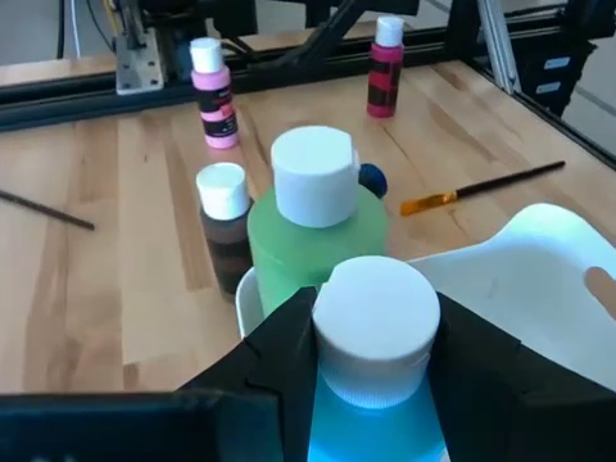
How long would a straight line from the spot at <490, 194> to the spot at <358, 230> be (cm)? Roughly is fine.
28cm
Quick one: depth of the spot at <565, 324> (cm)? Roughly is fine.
24cm
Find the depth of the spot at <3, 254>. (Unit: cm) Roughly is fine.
33cm
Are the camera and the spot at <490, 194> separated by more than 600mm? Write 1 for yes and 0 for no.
0
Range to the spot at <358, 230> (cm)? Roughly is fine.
13cm
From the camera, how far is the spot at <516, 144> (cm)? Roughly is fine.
42cm
